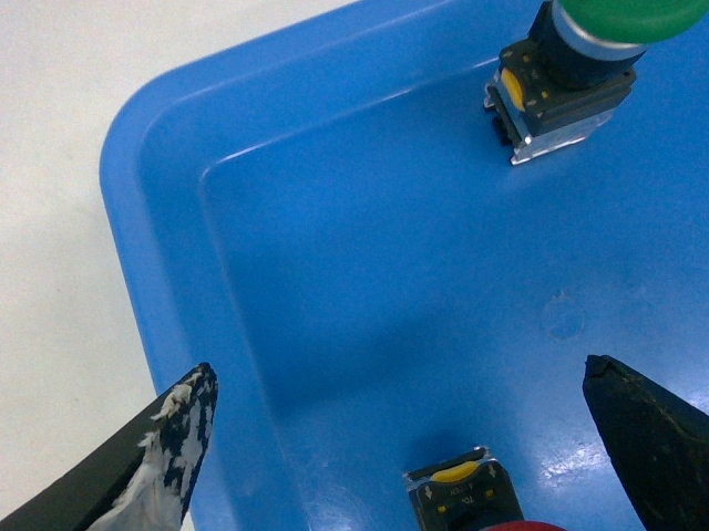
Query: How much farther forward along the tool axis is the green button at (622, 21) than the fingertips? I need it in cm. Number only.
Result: 4.6
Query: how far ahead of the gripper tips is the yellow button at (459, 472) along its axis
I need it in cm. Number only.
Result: 1.1
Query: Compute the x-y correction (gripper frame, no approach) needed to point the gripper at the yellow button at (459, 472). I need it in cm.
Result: 1.9 right, 4.8 down
